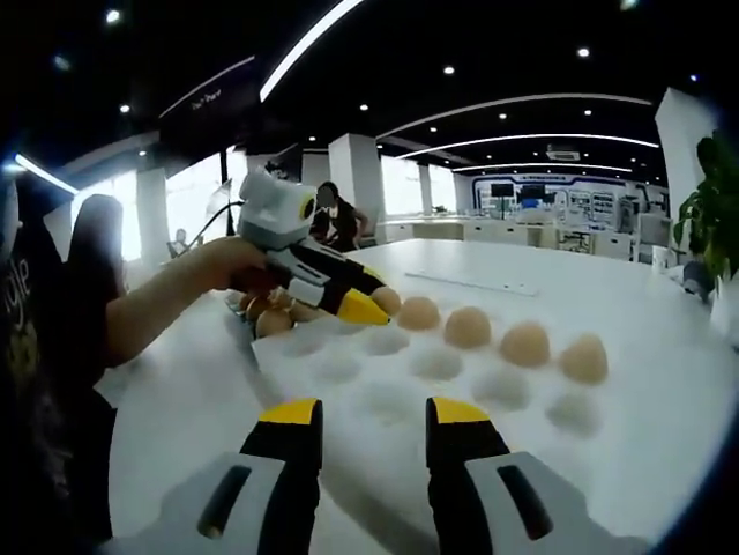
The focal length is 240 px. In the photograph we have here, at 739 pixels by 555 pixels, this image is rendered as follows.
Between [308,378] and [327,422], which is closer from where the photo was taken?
[327,422]

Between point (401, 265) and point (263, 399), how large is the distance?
21.02 inches

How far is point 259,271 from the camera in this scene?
9.15 inches

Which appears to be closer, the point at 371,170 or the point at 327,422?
the point at 327,422

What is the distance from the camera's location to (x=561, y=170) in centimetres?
452.1

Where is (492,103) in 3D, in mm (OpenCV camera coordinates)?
(1865, -2889, 2688)

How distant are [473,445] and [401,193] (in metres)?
5.921

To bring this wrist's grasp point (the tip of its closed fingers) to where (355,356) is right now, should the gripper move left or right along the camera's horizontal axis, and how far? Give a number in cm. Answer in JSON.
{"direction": "left", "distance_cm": 2.7}

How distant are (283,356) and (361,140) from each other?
4861mm

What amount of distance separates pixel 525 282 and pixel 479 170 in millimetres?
6754

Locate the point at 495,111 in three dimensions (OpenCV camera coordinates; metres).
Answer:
(2.134, -3.069, 3.048)

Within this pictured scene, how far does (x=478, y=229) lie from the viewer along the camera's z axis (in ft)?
8.510

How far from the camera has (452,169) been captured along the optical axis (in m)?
5.637

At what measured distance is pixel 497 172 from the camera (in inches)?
225.13

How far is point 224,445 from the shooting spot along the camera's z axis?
122 mm

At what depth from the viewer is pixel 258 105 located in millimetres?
611

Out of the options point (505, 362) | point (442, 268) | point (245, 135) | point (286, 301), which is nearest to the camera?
point (505, 362)

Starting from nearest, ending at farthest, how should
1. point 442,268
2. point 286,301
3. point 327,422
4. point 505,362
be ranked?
point 327,422 < point 505,362 < point 286,301 < point 442,268

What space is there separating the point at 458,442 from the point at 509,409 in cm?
7.1

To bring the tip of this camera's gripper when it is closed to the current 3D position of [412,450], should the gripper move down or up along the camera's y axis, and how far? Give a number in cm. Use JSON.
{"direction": "down", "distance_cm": 2.6}

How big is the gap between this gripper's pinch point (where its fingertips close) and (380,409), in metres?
0.021

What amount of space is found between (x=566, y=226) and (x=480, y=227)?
1194 mm

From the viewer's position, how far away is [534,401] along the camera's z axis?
0.367 ft

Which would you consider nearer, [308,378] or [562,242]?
[308,378]

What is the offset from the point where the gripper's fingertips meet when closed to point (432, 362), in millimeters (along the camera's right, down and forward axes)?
(32, 1, 44)

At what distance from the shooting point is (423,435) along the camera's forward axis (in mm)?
110

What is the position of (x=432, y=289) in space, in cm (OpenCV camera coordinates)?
(10.5, 0.6, 43.1)
